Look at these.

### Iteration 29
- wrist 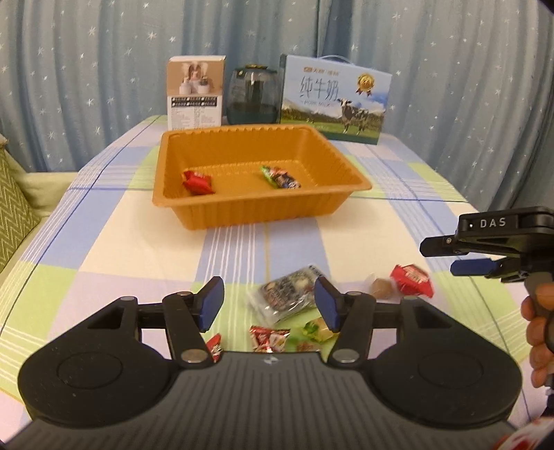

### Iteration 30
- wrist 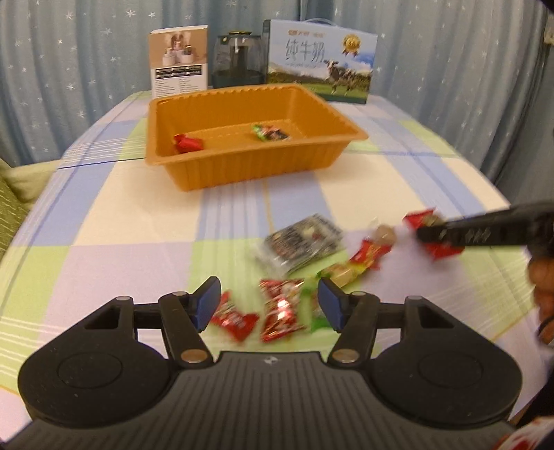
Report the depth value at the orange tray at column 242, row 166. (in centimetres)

29.6

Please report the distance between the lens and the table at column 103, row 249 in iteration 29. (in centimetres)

27.2

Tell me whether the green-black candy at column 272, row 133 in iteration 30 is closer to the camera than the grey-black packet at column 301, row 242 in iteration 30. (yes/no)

no

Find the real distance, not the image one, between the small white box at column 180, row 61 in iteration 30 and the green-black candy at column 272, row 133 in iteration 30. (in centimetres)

32.7

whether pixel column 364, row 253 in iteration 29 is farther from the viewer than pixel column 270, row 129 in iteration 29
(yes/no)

no

